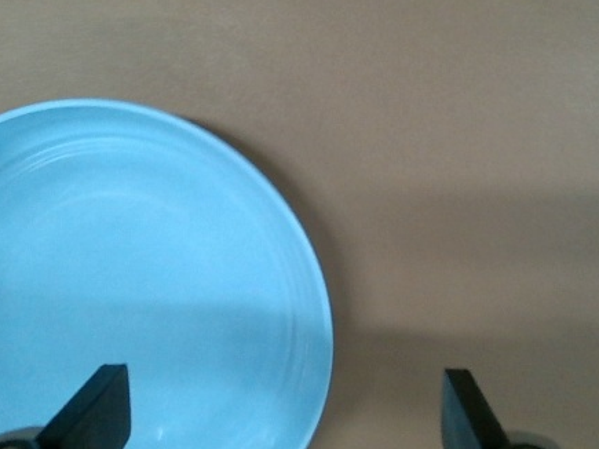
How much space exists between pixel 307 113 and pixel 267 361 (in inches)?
4.32

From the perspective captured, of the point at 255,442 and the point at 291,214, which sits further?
the point at 255,442

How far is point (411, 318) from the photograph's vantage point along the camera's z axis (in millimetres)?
238

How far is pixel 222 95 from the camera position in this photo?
0.749 feet

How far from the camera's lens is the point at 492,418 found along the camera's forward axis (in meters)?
0.122

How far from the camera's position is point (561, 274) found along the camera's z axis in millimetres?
228

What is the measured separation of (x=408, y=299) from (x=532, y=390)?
0.228 feet

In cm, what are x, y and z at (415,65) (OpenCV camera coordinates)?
(4.9, -6.7, 21.8)

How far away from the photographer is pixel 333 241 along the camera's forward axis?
0.771 ft

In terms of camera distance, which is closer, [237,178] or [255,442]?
[237,178]

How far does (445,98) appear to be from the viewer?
8.63 inches

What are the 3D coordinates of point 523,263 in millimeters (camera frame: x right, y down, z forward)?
(97, 17, 228)

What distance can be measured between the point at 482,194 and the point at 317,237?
0.242 feet

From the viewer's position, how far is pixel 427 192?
22.7 cm

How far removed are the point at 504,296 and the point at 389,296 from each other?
0.051 metres

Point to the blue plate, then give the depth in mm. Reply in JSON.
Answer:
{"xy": [102, 295], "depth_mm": 244}

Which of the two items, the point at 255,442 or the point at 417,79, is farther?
the point at 255,442

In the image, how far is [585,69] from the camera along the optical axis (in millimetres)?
211
